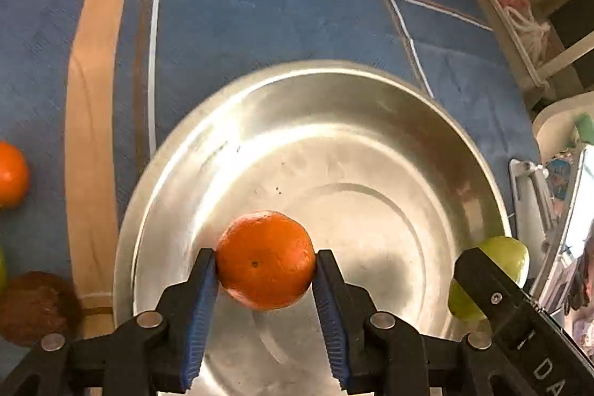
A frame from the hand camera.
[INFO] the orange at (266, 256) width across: 33 mm.
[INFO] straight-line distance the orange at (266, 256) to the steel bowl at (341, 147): 103 mm.
